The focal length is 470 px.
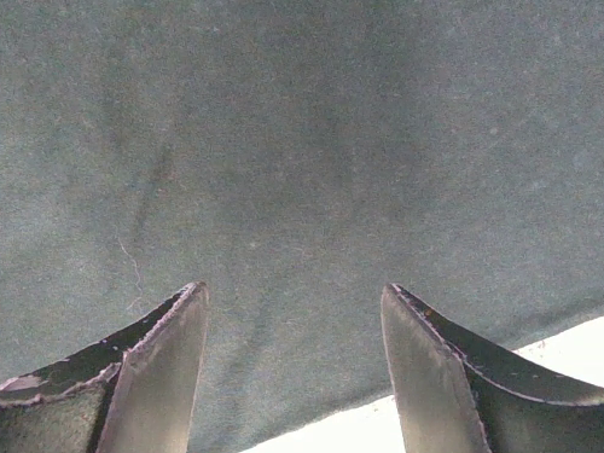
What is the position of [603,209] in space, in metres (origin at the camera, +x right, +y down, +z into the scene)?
(0.109, -0.006, 0.171)

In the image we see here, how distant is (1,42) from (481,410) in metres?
0.166

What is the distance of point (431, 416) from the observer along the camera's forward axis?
97 mm

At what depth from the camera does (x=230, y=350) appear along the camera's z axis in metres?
0.198

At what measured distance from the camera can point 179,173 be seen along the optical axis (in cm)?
16.4

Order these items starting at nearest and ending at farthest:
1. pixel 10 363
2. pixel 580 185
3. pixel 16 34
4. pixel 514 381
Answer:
1. pixel 514 381
2. pixel 16 34
3. pixel 580 185
4. pixel 10 363

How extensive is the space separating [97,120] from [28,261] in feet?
0.210

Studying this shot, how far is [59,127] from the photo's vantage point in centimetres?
15.7

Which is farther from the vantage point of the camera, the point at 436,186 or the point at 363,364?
the point at 363,364

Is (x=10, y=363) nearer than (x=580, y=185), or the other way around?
(x=580, y=185)

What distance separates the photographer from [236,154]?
0.161 metres

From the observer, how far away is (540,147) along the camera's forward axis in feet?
0.529

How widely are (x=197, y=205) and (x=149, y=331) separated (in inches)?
2.82

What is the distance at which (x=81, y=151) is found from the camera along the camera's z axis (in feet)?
0.525

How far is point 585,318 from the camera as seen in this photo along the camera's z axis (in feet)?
0.629

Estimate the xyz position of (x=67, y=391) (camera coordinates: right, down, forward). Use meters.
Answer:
(-0.035, 0.025, 0.069)

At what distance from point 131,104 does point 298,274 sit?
3.33 inches

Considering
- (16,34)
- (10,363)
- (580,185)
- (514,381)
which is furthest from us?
(10,363)

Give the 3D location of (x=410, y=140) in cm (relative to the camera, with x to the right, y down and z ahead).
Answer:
(3.6, -2.9, 16.0)

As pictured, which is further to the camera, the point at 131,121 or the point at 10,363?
the point at 10,363

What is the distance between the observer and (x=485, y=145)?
161mm

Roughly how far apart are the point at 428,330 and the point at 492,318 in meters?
0.102

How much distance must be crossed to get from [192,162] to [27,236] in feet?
0.229
